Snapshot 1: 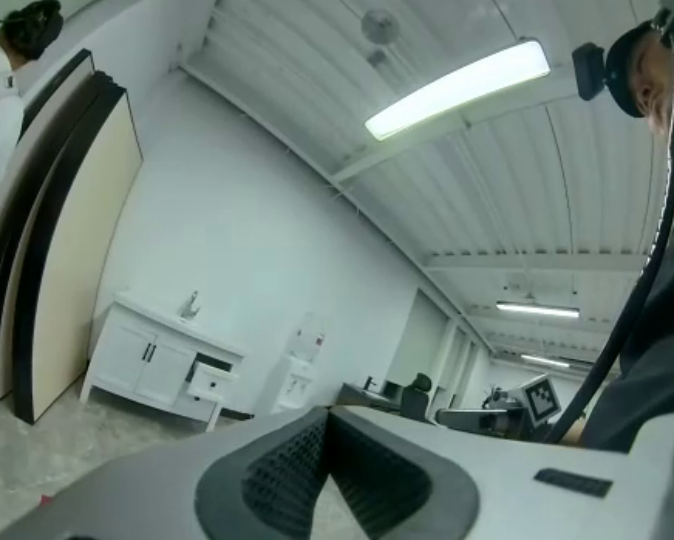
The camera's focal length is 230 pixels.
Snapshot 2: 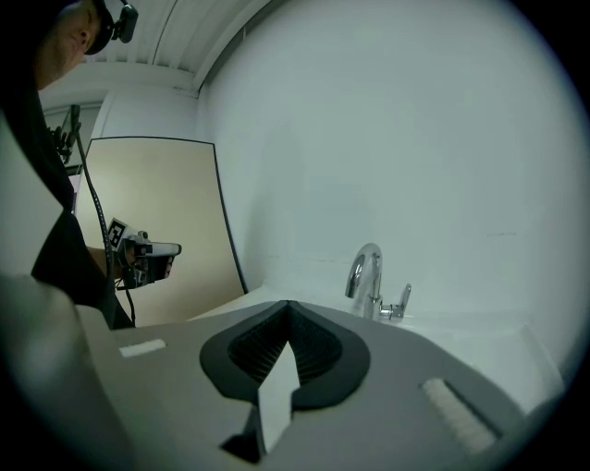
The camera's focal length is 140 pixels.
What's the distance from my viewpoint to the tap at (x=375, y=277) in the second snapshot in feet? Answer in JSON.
{"estimate_ft": 1.0}
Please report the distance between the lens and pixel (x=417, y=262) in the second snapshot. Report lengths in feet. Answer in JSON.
{"estimate_ft": 1.0}
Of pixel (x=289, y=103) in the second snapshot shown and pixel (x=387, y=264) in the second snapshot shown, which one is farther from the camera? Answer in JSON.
{"estimate": "pixel (x=289, y=103) in the second snapshot shown"}
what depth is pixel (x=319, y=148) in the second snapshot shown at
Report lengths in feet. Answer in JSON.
{"estimate_ft": 1.4}
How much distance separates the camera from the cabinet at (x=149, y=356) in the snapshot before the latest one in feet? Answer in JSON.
{"estimate_ft": 4.0}
